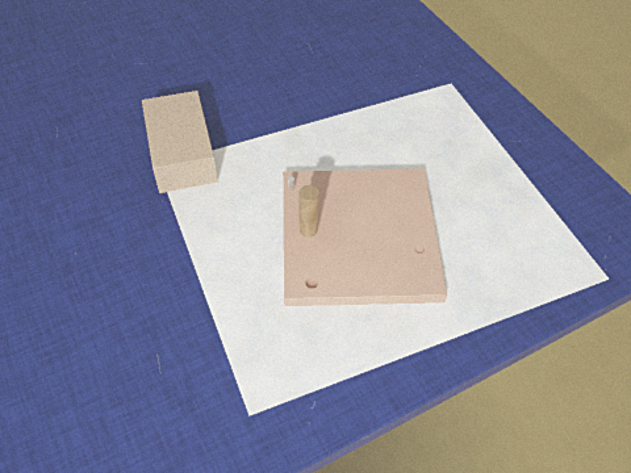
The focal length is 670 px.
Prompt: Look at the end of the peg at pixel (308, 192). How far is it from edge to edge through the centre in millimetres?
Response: 22

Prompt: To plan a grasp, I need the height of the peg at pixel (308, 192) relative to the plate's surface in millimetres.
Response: 70

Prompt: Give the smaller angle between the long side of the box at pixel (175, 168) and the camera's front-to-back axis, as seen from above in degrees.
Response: 16

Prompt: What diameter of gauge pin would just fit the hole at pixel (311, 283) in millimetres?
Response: 14

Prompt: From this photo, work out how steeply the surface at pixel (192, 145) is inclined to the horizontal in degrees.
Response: 0

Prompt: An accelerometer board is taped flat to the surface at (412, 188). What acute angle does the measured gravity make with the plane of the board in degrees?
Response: 90

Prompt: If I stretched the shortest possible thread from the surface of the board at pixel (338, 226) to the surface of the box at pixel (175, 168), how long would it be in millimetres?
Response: 85

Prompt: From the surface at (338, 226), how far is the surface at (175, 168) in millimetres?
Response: 216

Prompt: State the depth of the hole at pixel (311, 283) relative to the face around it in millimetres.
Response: 6

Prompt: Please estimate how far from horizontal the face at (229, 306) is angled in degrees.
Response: 0

